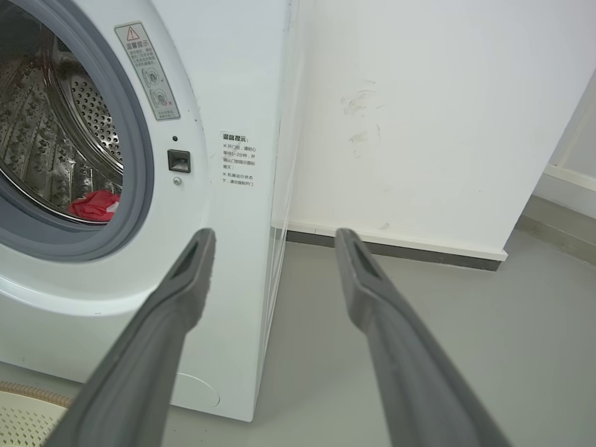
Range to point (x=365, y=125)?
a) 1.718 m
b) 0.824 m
b
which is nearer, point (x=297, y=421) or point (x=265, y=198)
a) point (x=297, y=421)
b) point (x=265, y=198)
b
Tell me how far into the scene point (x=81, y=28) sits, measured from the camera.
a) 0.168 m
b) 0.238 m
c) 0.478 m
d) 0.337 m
b
